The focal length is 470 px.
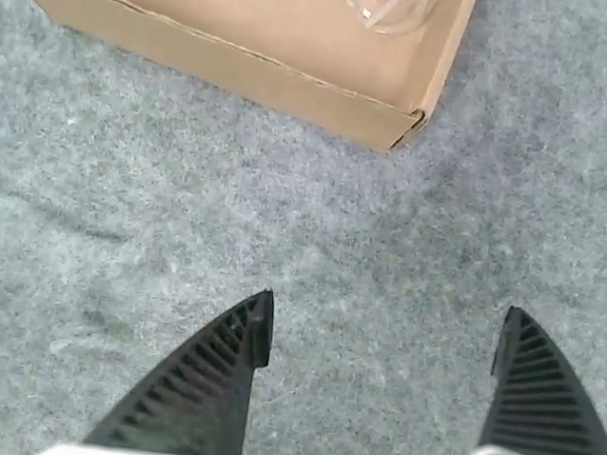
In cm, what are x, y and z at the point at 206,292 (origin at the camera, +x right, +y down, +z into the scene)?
(-4.1, 2.7, 20.2)

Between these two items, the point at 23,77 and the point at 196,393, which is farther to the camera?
the point at 23,77

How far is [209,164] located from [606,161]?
0.18 m

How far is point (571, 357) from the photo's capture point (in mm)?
202

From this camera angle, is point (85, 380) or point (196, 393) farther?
point (85, 380)

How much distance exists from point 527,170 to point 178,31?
15.4 cm

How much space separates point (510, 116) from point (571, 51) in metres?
0.04

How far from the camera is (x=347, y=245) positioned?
0.20 metres

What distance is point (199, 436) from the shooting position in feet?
0.28

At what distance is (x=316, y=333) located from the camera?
20.0 centimetres

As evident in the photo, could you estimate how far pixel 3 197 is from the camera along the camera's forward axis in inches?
7.98

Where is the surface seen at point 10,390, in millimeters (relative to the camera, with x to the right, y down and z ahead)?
(-118, 66, 196)

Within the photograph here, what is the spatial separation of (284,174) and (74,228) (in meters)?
0.09

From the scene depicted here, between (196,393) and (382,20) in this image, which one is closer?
(196,393)

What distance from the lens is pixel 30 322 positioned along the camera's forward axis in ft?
0.65

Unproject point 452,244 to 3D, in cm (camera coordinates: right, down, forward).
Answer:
(6.5, 0.8, 20.4)

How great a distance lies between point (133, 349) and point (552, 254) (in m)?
0.18

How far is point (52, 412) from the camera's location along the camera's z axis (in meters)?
0.20

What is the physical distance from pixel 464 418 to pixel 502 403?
12.2cm

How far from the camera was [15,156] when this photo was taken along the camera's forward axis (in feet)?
0.67

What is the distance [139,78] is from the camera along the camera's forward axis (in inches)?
8.23
